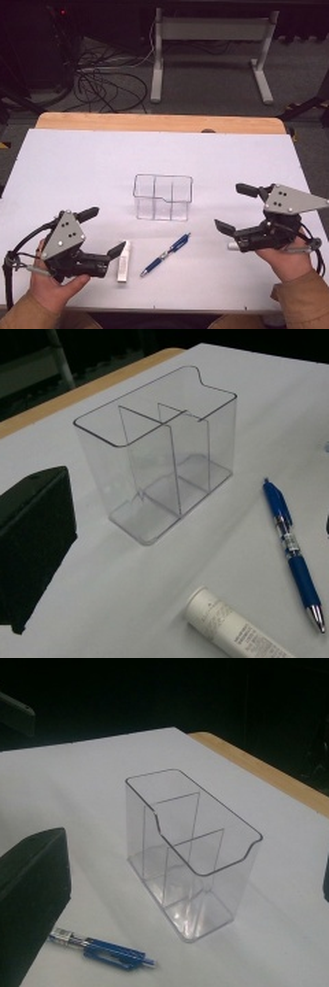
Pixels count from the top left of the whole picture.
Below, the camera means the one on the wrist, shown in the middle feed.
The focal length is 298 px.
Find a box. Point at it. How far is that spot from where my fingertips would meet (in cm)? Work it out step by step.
Where the fingertips would meet: pixel (207, 510), depth ≈ 11.2 cm
Box: pixel (160, 482), depth ≈ 22.7 cm
Ahead = object depth - fingertip depth = 22.7 - 11.2 = 11.5 cm
Right of the fingertips ≈ -2.5 cm
Down from the fingertips ≈ -1.5 cm
Distance = √(ahead² + right² + down²) = √(11.5² + (-2.5)² + (-1.5)²) = 11.9 cm
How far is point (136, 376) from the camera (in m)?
0.534
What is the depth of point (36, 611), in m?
0.220
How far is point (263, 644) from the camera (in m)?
0.168
